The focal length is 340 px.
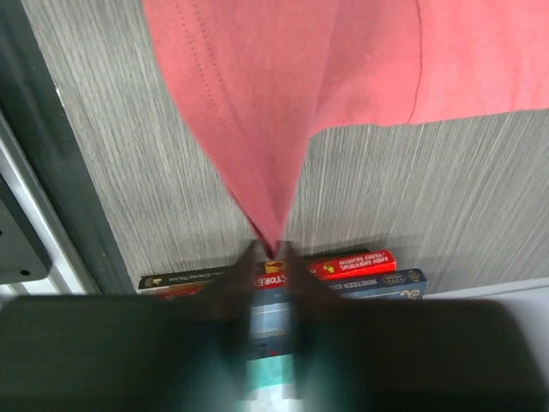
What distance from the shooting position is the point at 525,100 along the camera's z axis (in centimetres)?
22.8

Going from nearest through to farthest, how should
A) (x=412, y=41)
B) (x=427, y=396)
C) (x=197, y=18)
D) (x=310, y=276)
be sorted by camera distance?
(x=427, y=396) < (x=310, y=276) < (x=197, y=18) < (x=412, y=41)

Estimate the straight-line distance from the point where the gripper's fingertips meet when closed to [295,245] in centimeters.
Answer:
13.5

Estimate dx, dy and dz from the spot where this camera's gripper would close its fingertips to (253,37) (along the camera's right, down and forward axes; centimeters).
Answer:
(-0.8, -9.9, 1.1)

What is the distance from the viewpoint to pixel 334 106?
197 millimetres

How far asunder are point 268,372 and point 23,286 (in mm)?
201

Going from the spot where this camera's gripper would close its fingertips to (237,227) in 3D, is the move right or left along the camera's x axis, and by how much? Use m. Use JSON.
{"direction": "left", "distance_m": 0.027}

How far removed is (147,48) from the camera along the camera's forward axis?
0.171 m

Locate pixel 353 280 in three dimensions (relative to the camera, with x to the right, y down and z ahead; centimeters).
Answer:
(6.2, 6.0, 26.8)

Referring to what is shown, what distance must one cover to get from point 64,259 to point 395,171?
257mm

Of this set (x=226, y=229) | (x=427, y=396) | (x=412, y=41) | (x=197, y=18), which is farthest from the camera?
(x=226, y=229)

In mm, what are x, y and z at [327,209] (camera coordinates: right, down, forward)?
(40, 3, 263)

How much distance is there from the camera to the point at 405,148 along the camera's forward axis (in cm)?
23.8

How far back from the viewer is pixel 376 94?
0.201 m

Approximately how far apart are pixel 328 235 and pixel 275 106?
13.5 cm

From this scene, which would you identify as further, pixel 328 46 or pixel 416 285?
pixel 416 285

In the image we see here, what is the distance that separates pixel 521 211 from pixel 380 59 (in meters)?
0.220

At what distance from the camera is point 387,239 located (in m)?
0.297

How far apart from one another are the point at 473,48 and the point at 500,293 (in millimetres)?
361

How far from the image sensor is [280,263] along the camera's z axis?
28.3 cm

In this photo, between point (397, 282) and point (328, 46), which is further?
point (397, 282)

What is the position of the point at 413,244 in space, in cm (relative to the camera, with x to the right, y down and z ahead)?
(12.7, 3.5, 30.7)

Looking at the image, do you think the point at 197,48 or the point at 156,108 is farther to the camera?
the point at 156,108

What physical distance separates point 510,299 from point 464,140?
333mm

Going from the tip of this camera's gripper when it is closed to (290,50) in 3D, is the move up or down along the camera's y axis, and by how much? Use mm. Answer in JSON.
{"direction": "up", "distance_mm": 95}

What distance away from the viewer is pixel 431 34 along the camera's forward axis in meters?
0.189

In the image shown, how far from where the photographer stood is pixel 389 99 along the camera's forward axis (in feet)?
0.680
